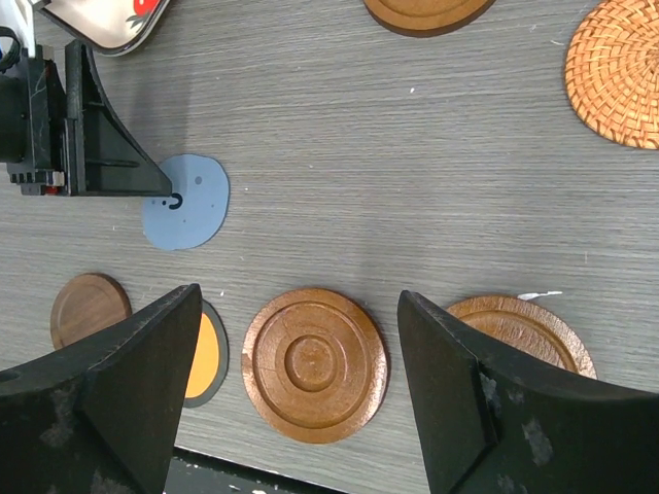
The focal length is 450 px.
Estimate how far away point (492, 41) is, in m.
0.303
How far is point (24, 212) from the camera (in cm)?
44.2
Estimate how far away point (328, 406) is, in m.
0.313
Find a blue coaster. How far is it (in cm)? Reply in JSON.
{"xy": [184, 216], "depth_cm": 37.4}
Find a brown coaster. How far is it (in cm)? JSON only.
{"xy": [315, 355], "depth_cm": 32.3}
